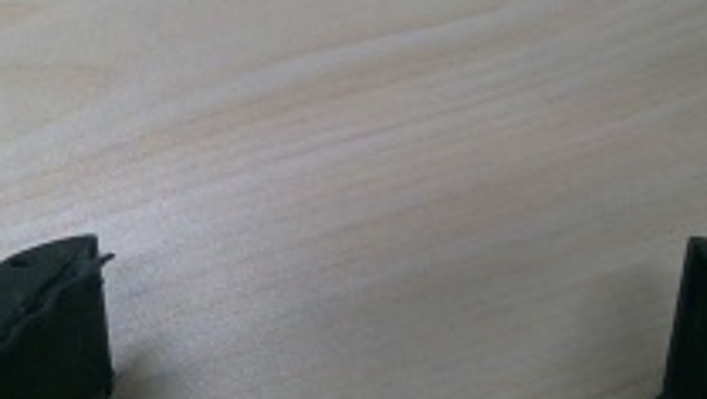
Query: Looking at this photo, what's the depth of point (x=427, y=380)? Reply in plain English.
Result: It's about 10.6 cm away.
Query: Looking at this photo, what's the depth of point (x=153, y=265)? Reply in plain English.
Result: It's about 11.4 cm away.
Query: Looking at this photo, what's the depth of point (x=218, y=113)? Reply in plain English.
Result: It's about 12.9 cm away.
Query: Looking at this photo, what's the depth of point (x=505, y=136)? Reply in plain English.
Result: It's about 12.8 cm away.
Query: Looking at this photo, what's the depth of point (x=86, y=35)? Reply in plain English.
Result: It's about 13.7 cm away.
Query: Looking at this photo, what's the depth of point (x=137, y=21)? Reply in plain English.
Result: It's about 13.9 cm away.
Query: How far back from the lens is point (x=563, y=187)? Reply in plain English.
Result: 12.3 cm or so.
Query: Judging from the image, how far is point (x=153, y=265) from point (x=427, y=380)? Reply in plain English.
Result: Somewhere around 4.6 cm.
